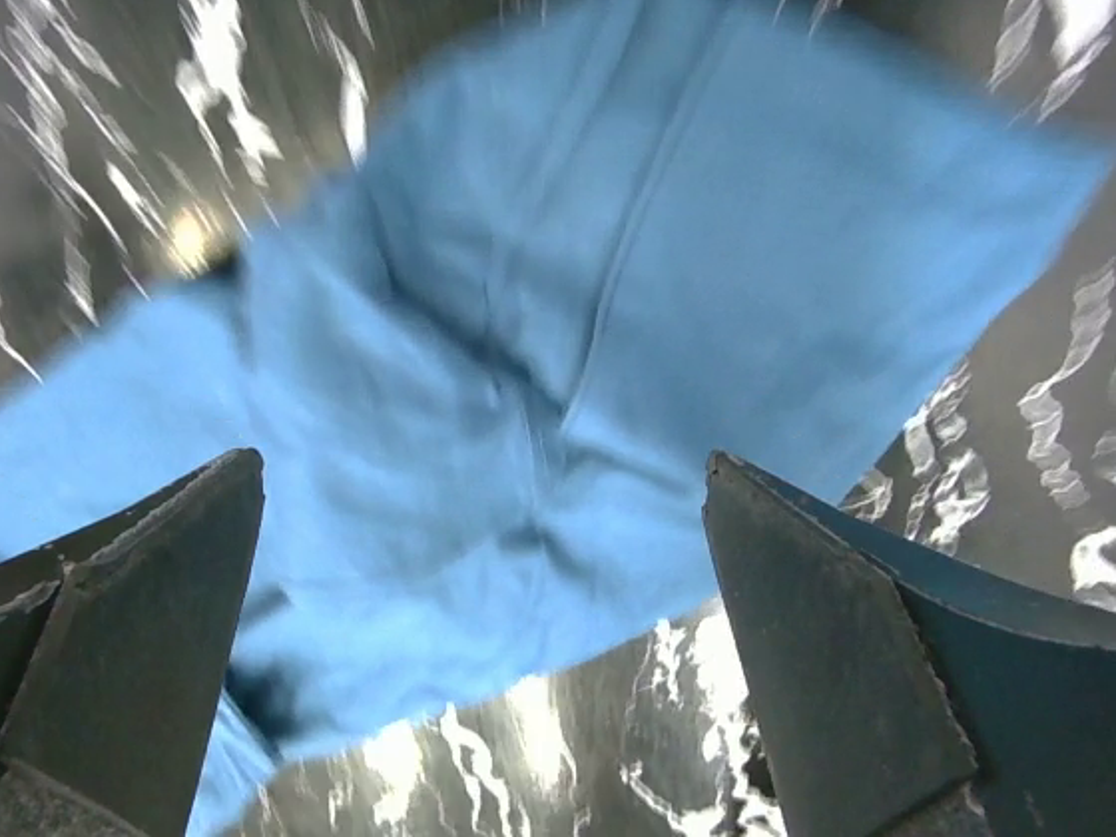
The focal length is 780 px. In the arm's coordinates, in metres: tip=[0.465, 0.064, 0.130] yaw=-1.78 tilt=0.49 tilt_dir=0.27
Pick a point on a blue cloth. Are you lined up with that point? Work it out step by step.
Blue cloth: at (662, 224)
Going straight down, the gripper lands at: (563, 285)
Offset right in the picture ≈ 0.029 m
Offset up in the picture ≈ 0.019 m
Picture right, in the arm's axes = (cos(yaw), sin(yaw)) = (cos(-1.78), sin(-1.78)) = (-0.208, -0.978)
Picture up, in the arm's axes = (-sin(yaw), cos(yaw)) = (0.978, -0.208)
Move = offset right × picture right + offset up × picture up = 0.029 × (-0.208, -0.978) + 0.019 × (0.978, -0.208) = (0.013, -0.032) m
Goal = tip + move = (0.465, 0.064) + (0.013, -0.032) = (0.478, 0.032) m
Length of the move = √(0.013² + (-0.032)²) = 0.035 m
Lined up (within 0.02 m)? 0.035 ≥ 0.02, so no
